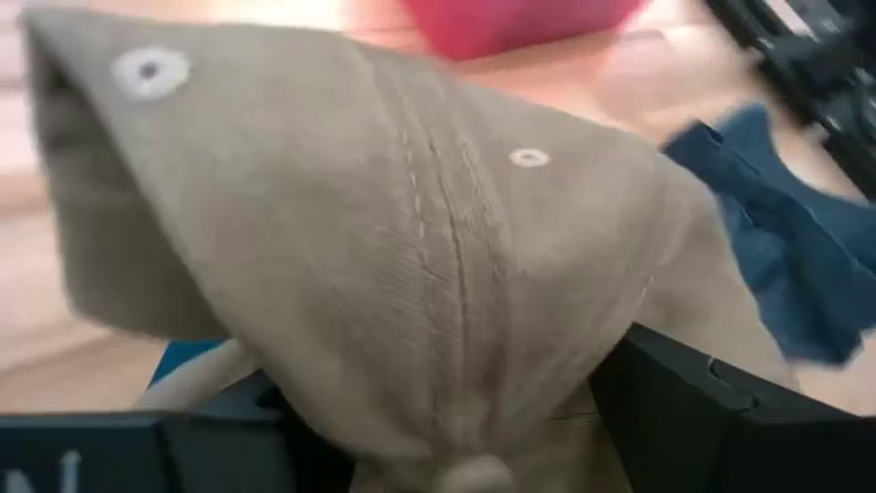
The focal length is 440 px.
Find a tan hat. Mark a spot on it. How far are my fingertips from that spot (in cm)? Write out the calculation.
Where the fingertips would meet: pixel (482, 328), depth ≈ 11.0 cm
Tan hat: pixel (333, 207), depth ≈ 6.6 cm
Forward = object depth - fingertip depth = 6.6 - 11.0 = -4.4 cm
Right of the fingertips ≈ -2.6 cm
Down from the fingertips ≈ -2.5 cm
Straight-line distance = √(forward² + right² + down²) = √((-4.4)² + (-2.6)² + (-2.5)²) = 5.7 cm
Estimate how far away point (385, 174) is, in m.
0.069
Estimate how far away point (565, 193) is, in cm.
8.0
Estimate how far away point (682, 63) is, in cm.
45.1
